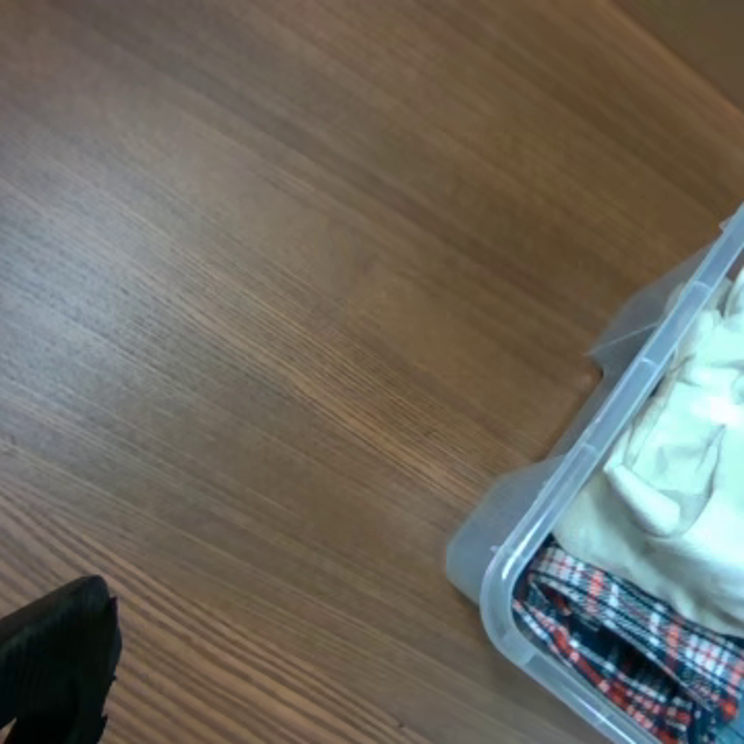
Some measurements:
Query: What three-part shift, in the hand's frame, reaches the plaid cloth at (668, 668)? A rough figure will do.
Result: Right by 116 mm, down by 223 mm, forward by 178 mm
